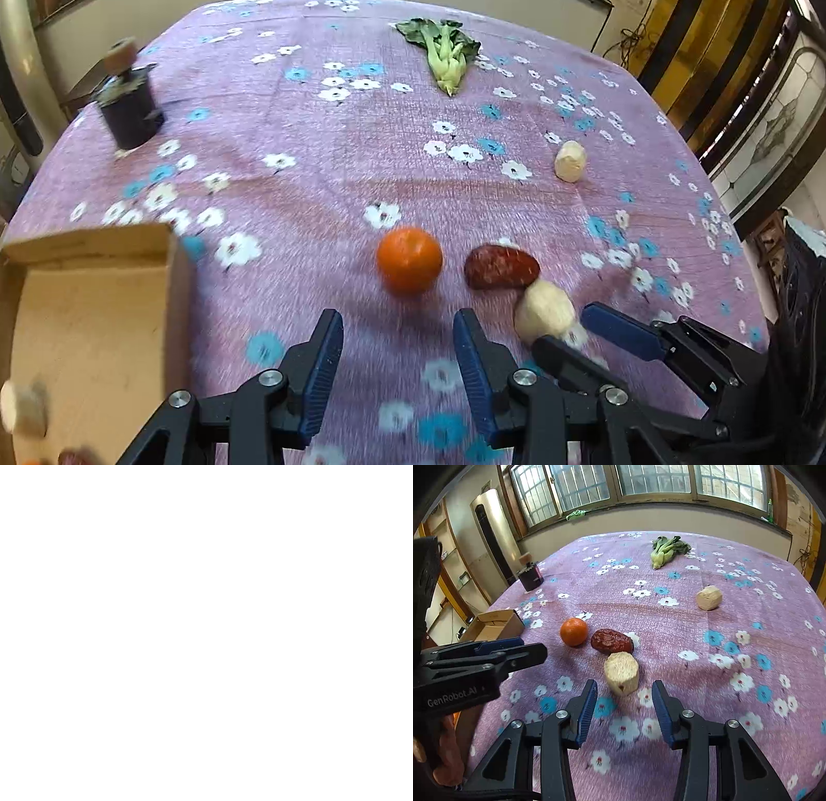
Input: From where the camera sits, does the pale cut chunk seen at (621, 676) lie nearer than point (626, 533)? Reply YES or NO.
Output: YES
Input: Please tell me the depth of the wrinkled red date seen at (612, 641) as seen from the camera. (Unit: centimeters) Round it.
Output: It's 15 centimetres away.
Input: Need depth of point (652, 527) from the camera. (Unit: centimeters) Round it.
Output: About 93 centimetres from the camera.
Input: Say whether point (715, 546) is located less than 51 centimetres from the camera that shot this. Reply YES or NO.
Output: YES
Input: Is point (591, 671) farther from the camera than point (697, 661), or is it the other way around?
Output: Farther: point (591, 671)
Input: Give me the range from the camera to point (659, 694). (Unit: centimeters) Round it.
Output: Somewhere near 10 centimetres.
